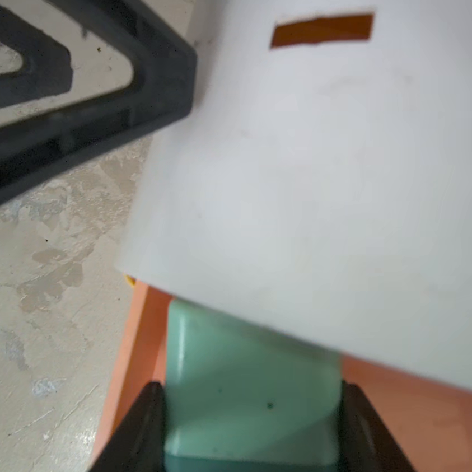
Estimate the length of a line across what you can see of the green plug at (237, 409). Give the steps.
Real size ≈ 3.9 cm
Endpoints: (165, 405), (338, 415)
Size in the image = √((338 − 165)² + (415 − 405)²) = 173 px
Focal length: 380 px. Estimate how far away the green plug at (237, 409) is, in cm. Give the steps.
Depth = focal length × real size / size in the image = 380 × 3.9 / 173 = 8.6 cm
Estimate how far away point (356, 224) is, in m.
0.066
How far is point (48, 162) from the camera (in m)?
0.071
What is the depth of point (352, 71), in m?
0.073
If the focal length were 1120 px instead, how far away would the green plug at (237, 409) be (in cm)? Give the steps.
Depth = focal length × real size / size in the image = 1120 × 3.9 / 173 = 25.2 cm
